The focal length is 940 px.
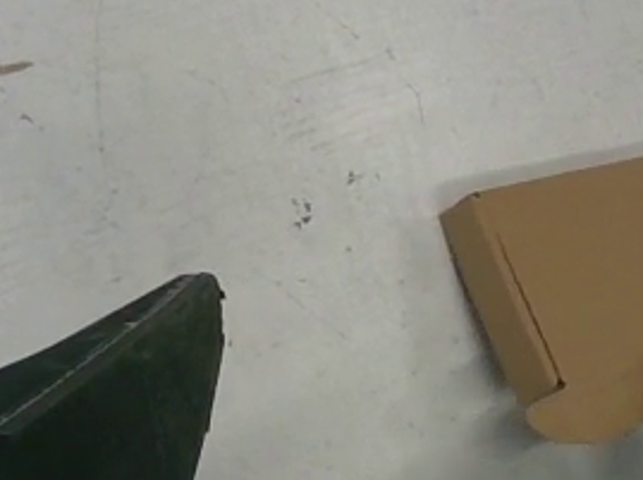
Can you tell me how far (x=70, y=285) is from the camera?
0.32m

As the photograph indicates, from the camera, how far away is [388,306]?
14.70 inches

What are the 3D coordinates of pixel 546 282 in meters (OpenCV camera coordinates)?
(0.091, 0.017, 0.373)

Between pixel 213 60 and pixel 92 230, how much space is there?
77 millimetres

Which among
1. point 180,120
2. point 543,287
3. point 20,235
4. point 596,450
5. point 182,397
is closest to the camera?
point 182,397

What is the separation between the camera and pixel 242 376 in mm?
344

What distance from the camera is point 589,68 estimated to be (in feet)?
1.44

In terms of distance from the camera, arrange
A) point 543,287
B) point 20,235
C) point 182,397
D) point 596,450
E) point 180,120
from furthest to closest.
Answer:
point 596,450 → point 543,287 → point 180,120 → point 20,235 → point 182,397

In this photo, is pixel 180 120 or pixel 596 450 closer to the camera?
pixel 180 120

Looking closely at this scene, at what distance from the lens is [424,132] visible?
1.287ft

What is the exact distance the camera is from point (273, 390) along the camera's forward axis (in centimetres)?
34.9

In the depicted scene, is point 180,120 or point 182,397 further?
point 180,120

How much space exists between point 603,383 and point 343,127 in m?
0.15

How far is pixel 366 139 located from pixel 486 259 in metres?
0.07

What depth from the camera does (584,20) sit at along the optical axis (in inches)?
17.40

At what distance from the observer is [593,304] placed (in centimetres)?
38.2

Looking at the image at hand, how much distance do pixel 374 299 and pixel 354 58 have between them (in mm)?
98

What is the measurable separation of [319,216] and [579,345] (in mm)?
117

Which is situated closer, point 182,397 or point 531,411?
point 182,397

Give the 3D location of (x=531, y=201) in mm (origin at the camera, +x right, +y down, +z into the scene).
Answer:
(86, -16, 379)

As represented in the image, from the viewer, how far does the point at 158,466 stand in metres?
0.13

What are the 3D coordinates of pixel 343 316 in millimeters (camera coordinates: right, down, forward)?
(9, 29, 365)

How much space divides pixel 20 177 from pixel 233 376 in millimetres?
97
